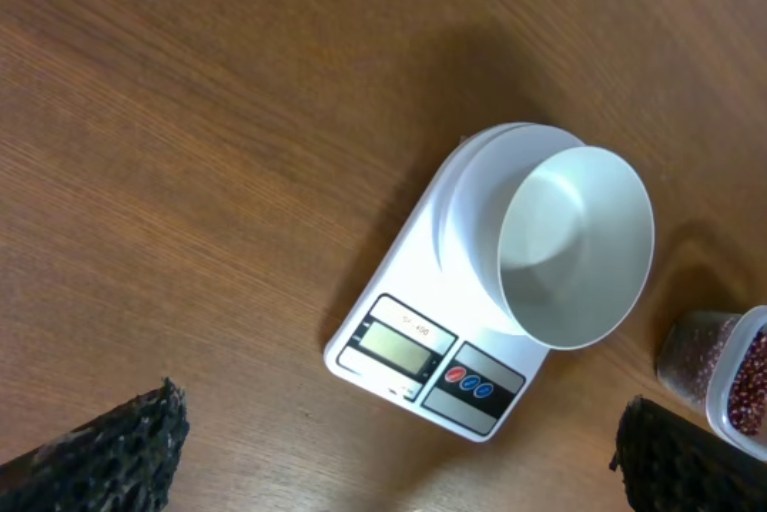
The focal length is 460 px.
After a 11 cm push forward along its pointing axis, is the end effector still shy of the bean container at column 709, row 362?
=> Yes.
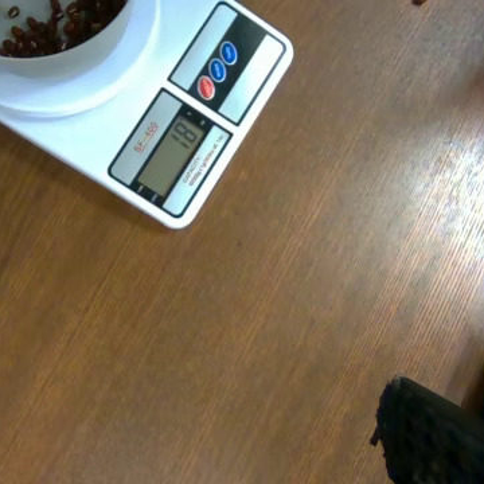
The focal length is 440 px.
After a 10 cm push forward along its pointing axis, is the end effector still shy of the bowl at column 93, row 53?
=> Yes.
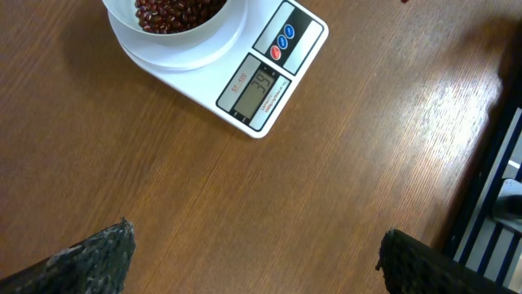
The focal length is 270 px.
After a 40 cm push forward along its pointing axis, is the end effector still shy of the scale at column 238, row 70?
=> No.
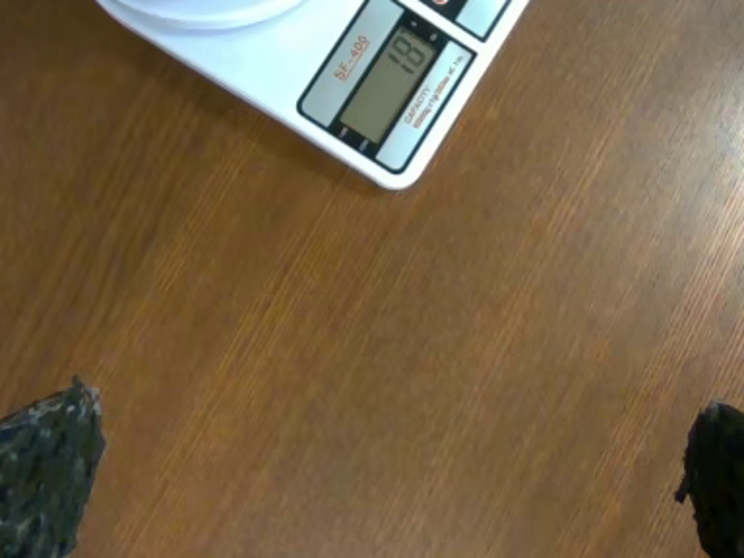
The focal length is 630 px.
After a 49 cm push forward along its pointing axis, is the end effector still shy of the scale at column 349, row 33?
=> No.
